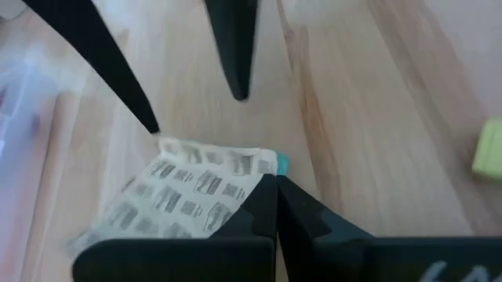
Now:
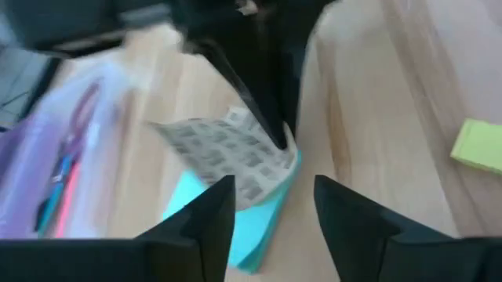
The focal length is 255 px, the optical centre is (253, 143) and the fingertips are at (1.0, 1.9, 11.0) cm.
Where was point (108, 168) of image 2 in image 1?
[26, 196]
